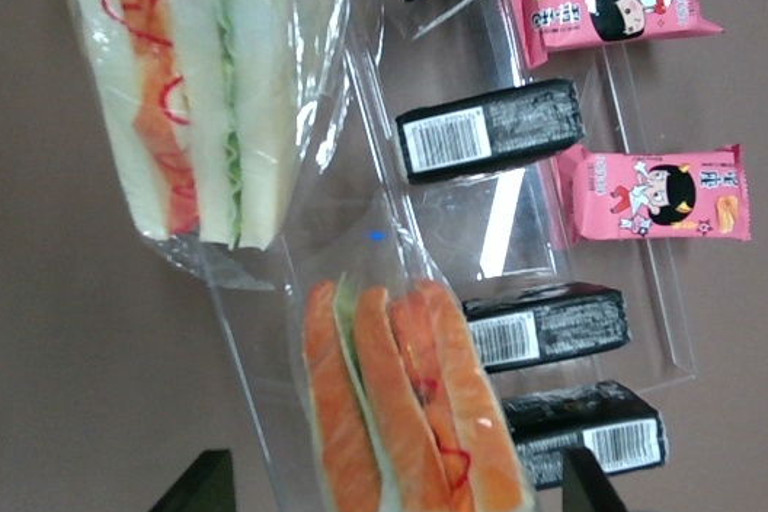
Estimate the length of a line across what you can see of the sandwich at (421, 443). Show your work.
Actual size ≈ 4.5 cm
Opposite edges: (322, 465), (505, 426)
Apparent size = √((505 - 322)² + (465 - 426)²) = 187 px
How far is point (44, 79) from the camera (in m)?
0.33
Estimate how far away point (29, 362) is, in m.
0.34
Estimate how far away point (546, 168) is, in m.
0.33
